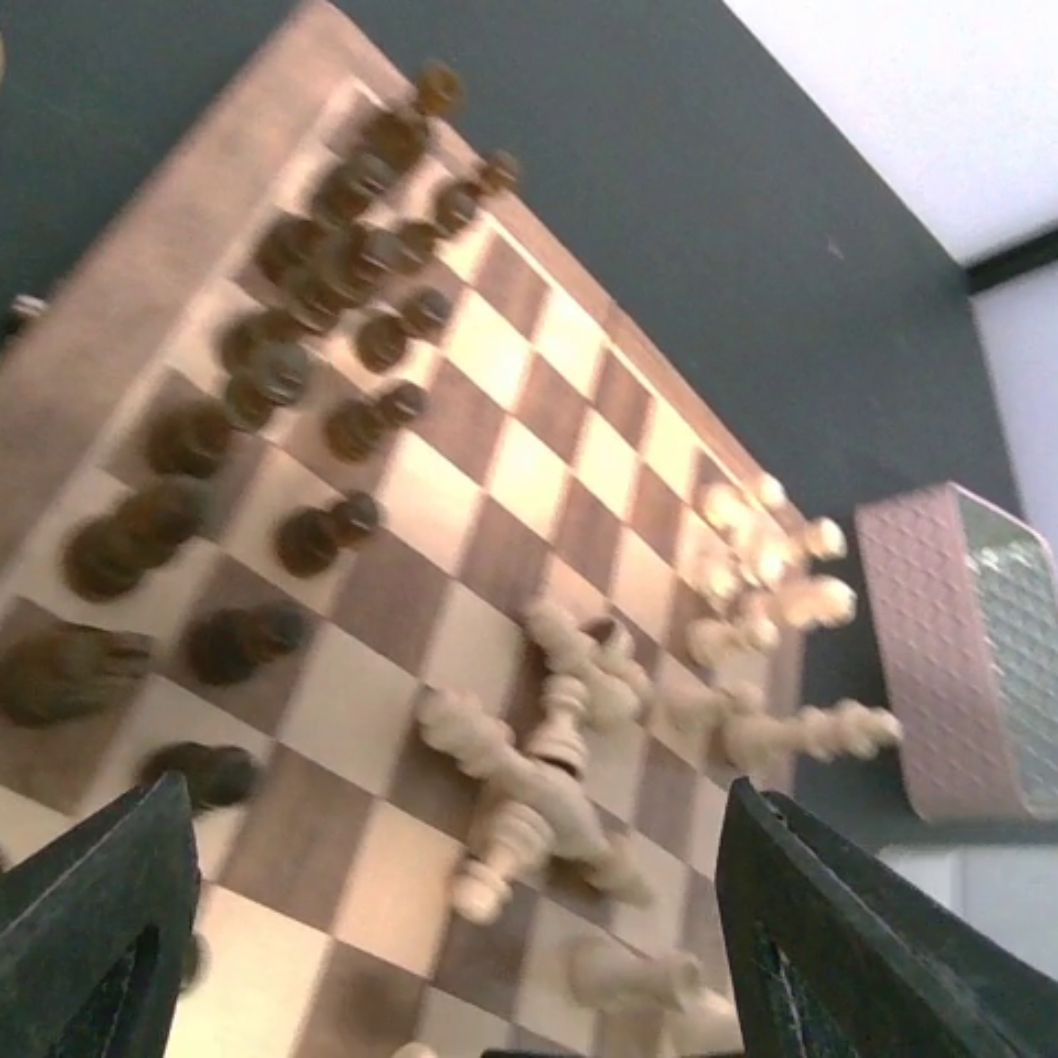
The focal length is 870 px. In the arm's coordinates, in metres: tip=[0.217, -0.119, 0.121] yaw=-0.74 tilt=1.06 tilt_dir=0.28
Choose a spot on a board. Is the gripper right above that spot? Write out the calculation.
Board: at (552, 472)
Going straight down, the gripper lands at: (122, 852)
Error right in the image ≈ 0.116 m
Error up in the image ≈ 0.116 m
Image right, in the arm's axes = (cos(yaw), sin(yaw)) = (cos(-0.74), sin(-0.74)) = (0.738, -0.674)
Image up, in the arm's axes = (-sin(yaw), cos(yaw)) = (0.674, 0.738)
Move = error right * image right + error up * image up = 0.116 * (0.738, -0.674) + 0.116 * (0.674, 0.738) = (0.164, 0.007) m
Goal = tip + move = (0.217, -0.119) + (0.164, 0.007) = (0.381, -0.112) m
Distance to move = sqrt(0.164^2 + 0.007^2) = 0.164 m
Lined up (within 0.02 m)? 0.164 >= 0.02, so no
